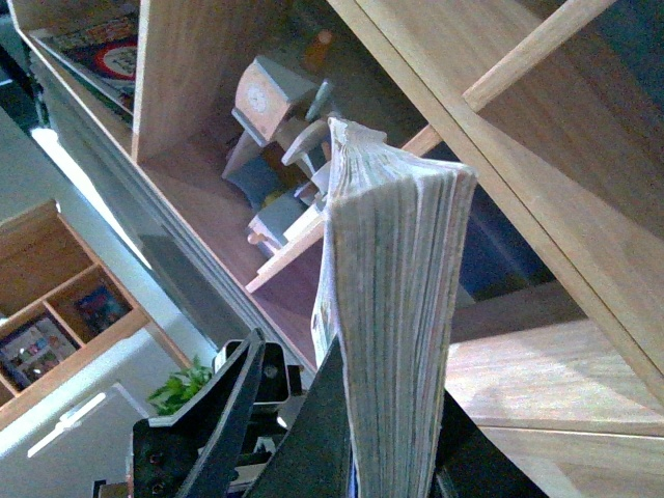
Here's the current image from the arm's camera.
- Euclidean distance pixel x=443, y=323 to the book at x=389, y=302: 0.4 inches
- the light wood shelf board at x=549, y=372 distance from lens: 21.6 inches
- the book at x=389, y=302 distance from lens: 2.5 inches
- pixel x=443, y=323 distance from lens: 2.6 inches
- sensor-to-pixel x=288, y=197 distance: 32.2 inches
